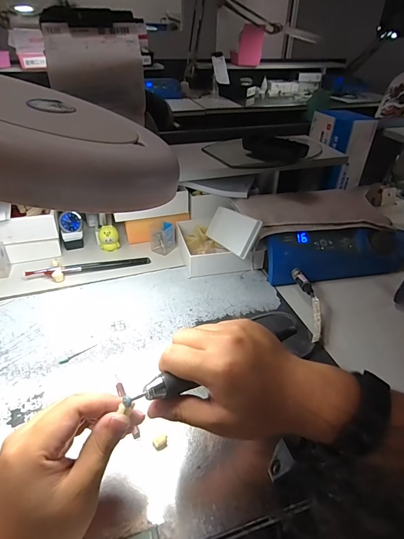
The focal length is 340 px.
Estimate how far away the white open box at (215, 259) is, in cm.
59.4
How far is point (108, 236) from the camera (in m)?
0.588
